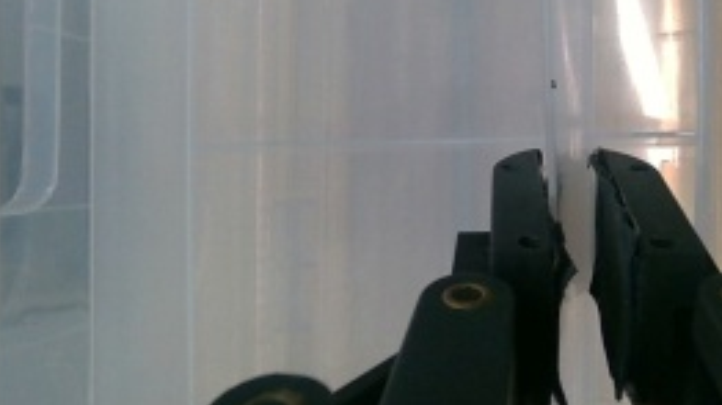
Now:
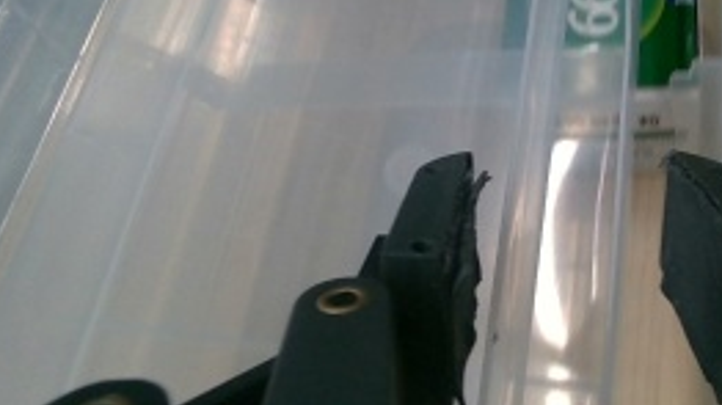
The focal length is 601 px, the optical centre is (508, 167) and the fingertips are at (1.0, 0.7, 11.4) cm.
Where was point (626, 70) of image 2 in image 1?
out of view
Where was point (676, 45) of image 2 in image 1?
out of view
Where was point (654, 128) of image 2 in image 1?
out of view
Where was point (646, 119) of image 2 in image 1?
out of view
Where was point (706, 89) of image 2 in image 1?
out of view
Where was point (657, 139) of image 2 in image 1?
out of view
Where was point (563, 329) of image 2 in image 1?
[662, 95]
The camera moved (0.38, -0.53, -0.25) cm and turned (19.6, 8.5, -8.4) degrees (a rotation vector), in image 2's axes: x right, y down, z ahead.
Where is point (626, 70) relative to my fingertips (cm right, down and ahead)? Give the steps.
Same point in image 1: out of view, so can't triangulate
Estimated depth ≈ 21.8 cm
Right of the camera = (x − centre x) × depth / focal length = (626 − 508) × 21.8 / 601 = 4.3 cm
Down from the camera = (y − centre y) × depth / focal length = (70 − 167) × 21.8 / 601 = -3.5 cm
Offset = (right, down, depth) − fingertips = (4.3, -3.5, 21.8) − (1.0, 0.7, 11.4) = (3.3, -4.2, 10.4) cm
Between the fingers? no
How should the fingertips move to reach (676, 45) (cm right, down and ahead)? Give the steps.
Same point in image 1: out of view, so can't triangulate
Estimated depth ≈ 21.6 cm
Right of the camera = (x − centre x) × depth / focal length = (676 − 508) × 21.6 / 601 = 6.0 cm
Down from the camera = (y − centre y) × depth / focal length = (45 − 167) × 21.6 / 601 = -4.4 cm
Offset = (right, down, depth) − fingertips = (6.0, -4.4, 21.6) − (1.0, 0.7, 11.4) = (5.0, -5.1, 10.2) cm
Between the fingers? no
